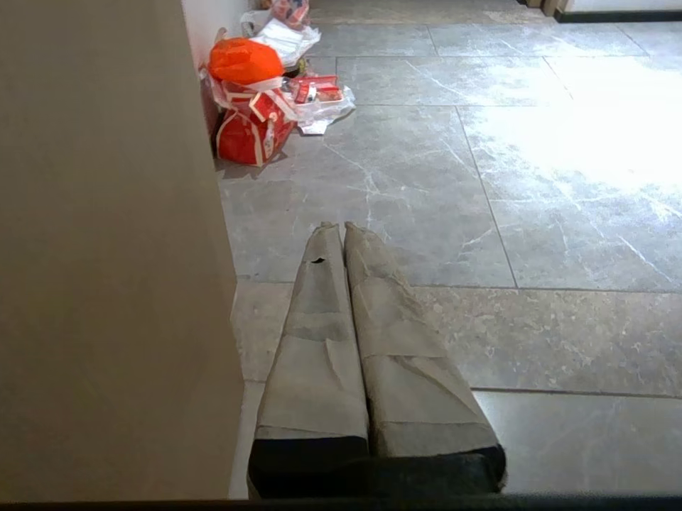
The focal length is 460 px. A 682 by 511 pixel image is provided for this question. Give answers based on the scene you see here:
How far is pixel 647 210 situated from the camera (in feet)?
4.061

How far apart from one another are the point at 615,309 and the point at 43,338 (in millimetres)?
1048

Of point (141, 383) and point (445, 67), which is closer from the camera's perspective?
point (141, 383)

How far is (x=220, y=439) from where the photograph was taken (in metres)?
0.664

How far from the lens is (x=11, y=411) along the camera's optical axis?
22.4 cm

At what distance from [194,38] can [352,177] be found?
1.799 feet

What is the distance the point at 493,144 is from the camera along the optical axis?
4.748ft

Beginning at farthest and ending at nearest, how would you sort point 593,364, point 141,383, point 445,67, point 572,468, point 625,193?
point 445,67, point 625,193, point 593,364, point 572,468, point 141,383

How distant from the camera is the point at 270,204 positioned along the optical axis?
1.216 m

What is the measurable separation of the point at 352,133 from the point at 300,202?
1.239 ft

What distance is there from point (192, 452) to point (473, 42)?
1996 mm

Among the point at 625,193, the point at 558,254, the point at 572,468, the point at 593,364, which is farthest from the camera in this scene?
the point at 625,193

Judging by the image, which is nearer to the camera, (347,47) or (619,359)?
(619,359)

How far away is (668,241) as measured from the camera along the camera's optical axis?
115.6 centimetres

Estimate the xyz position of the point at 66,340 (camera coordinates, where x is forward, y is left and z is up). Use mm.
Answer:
(274, 171, -53)

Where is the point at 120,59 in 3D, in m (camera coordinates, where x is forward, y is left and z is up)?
(0.355, 0.175, 0.155)

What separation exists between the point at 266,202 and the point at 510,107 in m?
0.923

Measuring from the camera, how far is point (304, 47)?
1648 mm

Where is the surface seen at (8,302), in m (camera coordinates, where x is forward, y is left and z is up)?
(0.221, 0.169, -0.024)

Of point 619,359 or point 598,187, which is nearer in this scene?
point 619,359

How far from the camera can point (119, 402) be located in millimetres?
348

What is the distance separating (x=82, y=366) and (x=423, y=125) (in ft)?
4.549

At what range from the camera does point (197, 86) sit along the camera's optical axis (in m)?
0.616
